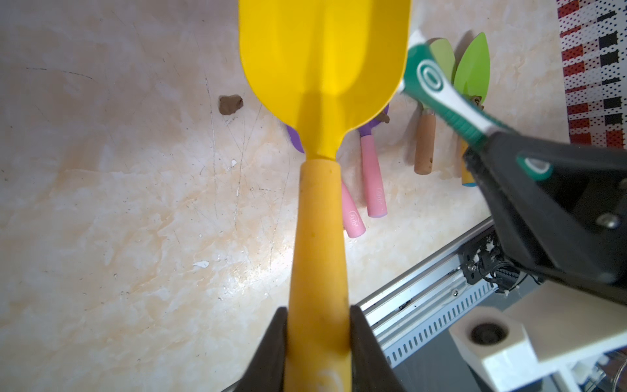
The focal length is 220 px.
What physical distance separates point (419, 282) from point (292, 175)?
0.273 m

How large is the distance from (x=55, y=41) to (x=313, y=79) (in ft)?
0.900

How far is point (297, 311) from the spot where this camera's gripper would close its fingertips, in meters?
0.028

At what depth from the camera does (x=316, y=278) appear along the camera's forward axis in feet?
0.241

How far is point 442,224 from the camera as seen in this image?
37.1 cm

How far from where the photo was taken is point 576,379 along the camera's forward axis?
0.112 m

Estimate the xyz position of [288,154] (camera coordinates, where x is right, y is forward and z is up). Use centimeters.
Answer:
(-3.6, 28.0, 4.7)

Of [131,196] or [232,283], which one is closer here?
[131,196]

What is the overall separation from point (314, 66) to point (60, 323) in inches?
13.61

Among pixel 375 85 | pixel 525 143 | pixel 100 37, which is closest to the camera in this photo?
pixel 375 85

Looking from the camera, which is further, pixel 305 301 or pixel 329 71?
pixel 329 71

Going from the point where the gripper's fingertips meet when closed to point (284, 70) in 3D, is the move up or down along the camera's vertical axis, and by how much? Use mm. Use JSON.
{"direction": "up", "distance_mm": 101}

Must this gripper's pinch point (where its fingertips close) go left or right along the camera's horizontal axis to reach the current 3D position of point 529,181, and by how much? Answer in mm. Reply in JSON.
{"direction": "right", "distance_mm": 115}

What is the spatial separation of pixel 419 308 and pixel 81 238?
462mm

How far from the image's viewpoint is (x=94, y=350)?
240mm

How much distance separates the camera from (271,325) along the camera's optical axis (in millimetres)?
81

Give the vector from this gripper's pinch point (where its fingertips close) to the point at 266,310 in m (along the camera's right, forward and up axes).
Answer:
(-0.067, 0.200, -0.096)

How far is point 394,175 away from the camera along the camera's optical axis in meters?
0.332

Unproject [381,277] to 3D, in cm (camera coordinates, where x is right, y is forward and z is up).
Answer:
(10.1, 34.4, -12.2)

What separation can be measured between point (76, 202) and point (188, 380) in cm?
23.1

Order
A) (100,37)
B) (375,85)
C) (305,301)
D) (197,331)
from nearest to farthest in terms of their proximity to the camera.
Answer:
(305,301) → (375,85) → (100,37) → (197,331)

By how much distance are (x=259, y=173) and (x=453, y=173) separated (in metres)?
0.312

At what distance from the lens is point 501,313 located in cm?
13.6

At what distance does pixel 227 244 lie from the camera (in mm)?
270

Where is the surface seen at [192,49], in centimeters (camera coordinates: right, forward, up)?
(-13.3, 23.6, 14.5)

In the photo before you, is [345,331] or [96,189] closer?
[345,331]

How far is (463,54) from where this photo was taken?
344 millimetres
